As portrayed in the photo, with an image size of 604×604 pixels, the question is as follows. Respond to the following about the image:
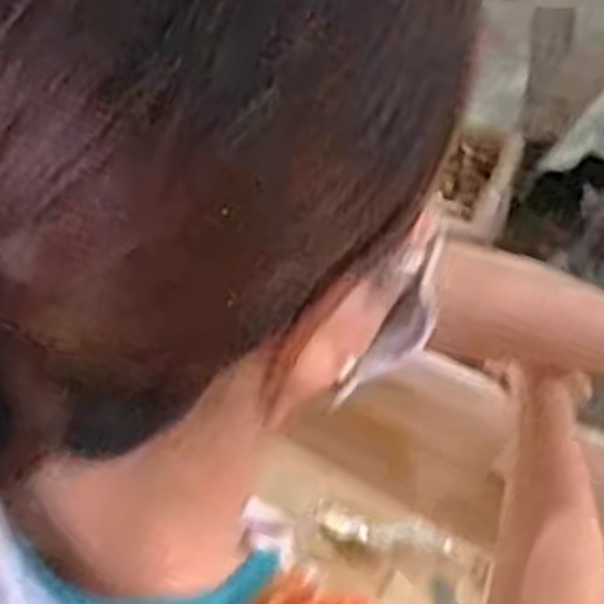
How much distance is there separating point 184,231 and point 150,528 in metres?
0.164

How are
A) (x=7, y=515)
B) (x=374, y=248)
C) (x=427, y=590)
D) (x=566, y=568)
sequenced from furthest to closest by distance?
(x=427, y=590) > (x=566, y=568) > (x=7, y=515) > (x=374, y=248)

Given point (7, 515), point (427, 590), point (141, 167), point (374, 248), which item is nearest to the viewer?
point (141, 167)

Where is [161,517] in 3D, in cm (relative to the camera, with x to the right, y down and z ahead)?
(-5.5, 8.4, 49.1)

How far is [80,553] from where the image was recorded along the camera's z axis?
48.0 centimetres

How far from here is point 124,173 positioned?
355 millimetres

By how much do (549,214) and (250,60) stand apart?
0.822 m

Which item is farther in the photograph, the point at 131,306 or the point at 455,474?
the point at 455,474

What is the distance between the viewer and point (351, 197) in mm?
386

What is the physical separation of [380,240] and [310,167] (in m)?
0.043

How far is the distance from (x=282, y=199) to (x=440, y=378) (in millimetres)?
556

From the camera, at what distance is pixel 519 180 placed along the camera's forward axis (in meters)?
1.193

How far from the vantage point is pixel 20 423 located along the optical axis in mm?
406

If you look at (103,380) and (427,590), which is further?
(427,590)

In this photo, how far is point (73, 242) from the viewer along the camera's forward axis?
0.369 meters

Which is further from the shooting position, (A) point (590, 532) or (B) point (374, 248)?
(A) point (590, 532)

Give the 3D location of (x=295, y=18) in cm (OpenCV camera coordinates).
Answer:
(-0.2, -7.9, 35.7)

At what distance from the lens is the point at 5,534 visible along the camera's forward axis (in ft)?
1.558

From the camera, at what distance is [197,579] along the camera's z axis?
1.677ft

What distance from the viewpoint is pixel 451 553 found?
900 mm

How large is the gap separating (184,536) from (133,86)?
220 mm

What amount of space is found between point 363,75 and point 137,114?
0.233 ft

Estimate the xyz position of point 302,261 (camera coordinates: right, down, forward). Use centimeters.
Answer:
(0.0, -1.2, 38.9)
